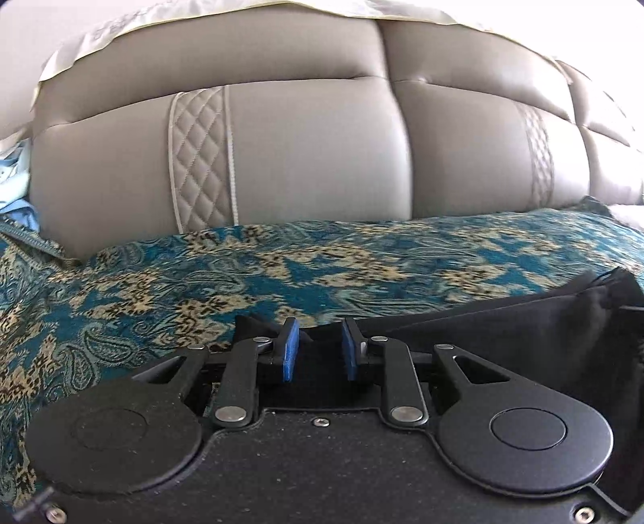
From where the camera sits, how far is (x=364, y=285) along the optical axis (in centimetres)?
24.4

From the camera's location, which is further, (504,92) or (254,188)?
(504,92)

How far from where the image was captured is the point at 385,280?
252 mm

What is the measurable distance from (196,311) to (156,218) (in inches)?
8.40

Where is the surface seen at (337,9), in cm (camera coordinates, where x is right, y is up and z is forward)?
(2.9, 43.2, 39.9)

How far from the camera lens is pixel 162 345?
0.620 feet

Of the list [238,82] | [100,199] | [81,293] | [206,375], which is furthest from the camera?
[238,82]

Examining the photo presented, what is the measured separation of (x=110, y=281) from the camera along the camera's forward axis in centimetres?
28.7

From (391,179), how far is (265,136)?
0.663 feet

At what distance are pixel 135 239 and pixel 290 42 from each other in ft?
1.263

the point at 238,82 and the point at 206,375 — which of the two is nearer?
the point at 206,375

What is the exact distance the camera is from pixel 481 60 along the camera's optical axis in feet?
1.524

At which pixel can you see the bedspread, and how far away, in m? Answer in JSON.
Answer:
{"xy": [121, 290], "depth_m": 0.259}

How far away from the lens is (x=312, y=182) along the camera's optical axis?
41.4 cm

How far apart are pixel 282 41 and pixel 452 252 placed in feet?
1.320

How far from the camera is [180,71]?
0.366 m

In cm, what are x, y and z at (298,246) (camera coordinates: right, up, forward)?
(-2.5, 1.0, 34.0)

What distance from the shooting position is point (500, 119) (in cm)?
47.1
